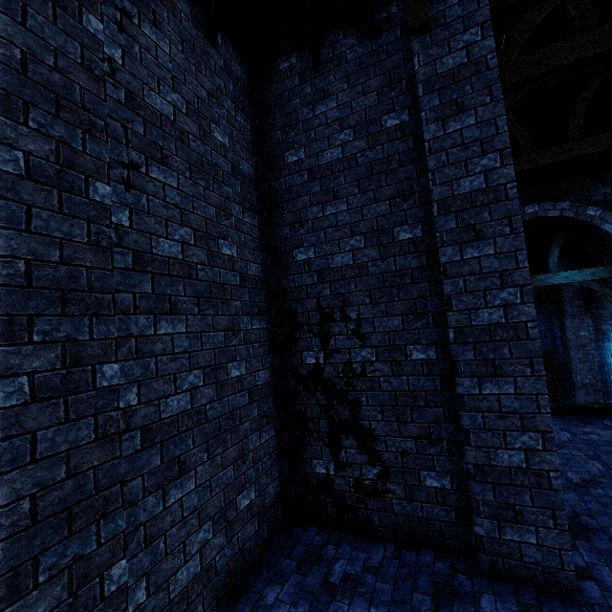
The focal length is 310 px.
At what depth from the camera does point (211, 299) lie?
3590 millimetres

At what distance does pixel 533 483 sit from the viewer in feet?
10.2

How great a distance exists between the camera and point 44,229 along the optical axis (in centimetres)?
215

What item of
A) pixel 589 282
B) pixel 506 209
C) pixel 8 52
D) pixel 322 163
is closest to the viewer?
pixel 8 52

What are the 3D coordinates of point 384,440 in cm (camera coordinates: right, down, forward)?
(104, 176, 402)

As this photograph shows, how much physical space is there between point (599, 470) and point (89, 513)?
282 inches

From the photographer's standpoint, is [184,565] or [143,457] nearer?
[143,457]

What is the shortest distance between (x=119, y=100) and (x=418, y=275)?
12.0 ft

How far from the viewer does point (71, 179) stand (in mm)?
2344

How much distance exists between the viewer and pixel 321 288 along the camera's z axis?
4.46m

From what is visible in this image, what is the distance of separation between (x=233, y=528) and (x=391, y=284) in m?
3.47

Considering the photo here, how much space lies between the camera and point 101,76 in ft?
8.76

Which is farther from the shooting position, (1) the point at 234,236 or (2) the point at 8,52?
(1) the point at 234,236

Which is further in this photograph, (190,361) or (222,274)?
(222,274)

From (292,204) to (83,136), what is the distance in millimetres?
2757

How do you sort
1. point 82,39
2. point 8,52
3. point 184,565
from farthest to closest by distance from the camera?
point 184,565, point 82,39, point 8,52

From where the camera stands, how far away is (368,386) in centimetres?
413

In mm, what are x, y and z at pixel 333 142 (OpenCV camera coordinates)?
(397, -2391, 4461)

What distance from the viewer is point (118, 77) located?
2812 millimetres

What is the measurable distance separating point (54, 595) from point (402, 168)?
5.10m

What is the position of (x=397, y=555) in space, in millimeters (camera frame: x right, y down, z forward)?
(1094, 2984, 3666)

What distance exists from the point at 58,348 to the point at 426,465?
3989 millimetres

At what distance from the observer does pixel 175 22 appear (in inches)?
141
